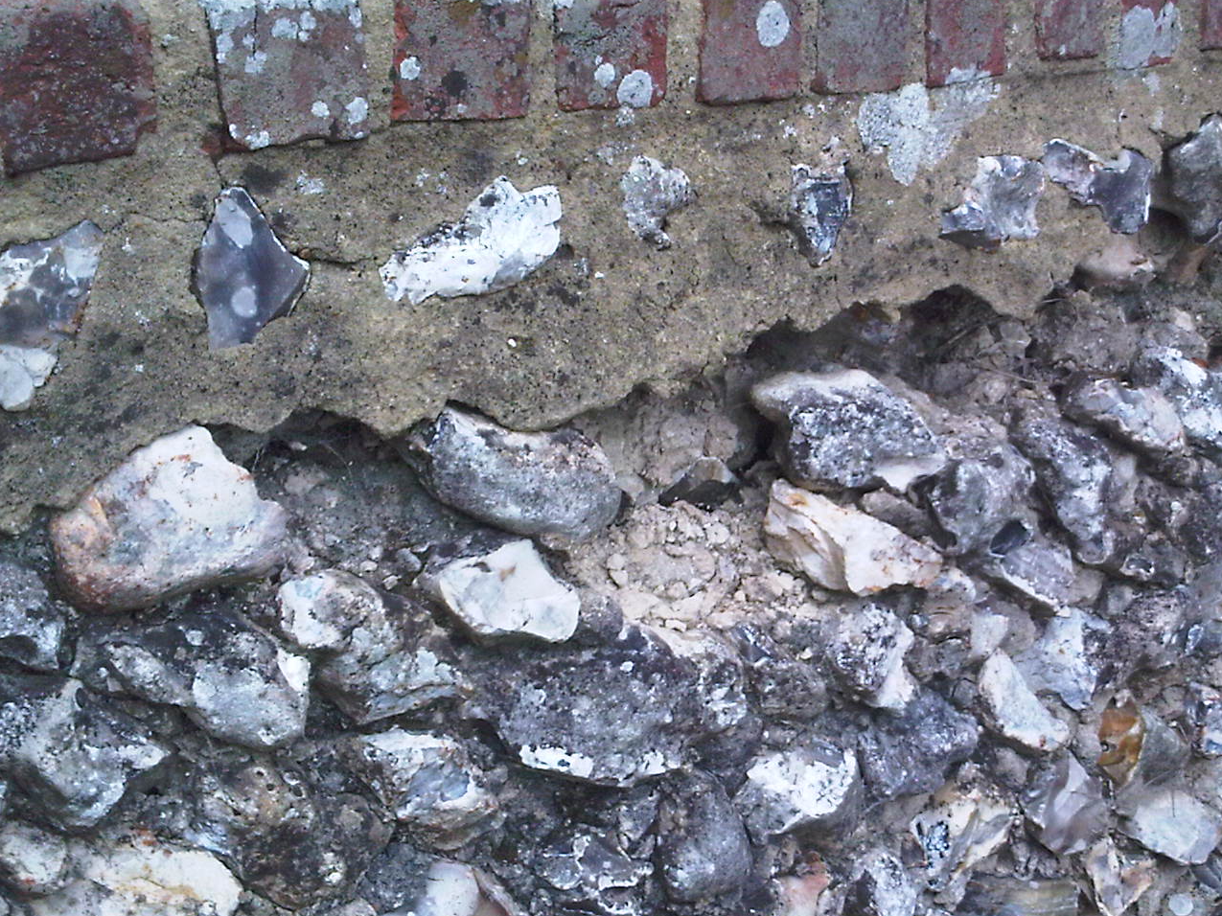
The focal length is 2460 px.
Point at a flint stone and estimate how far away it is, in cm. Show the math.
Location: (167, 526)
Endpoints: (57, 558), (272, 502)
Span in pixels = √((272 − 57)² + (558 − 502)²) = 222 px
Actual span ≈ 11.4 cm
Distance from the camera = focal length × actual span / span in pixels = 2460 × 11.4 / 222 = 126.3 cm
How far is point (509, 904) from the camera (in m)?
1.39
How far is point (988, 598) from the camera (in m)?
1.60
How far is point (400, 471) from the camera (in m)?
1.36
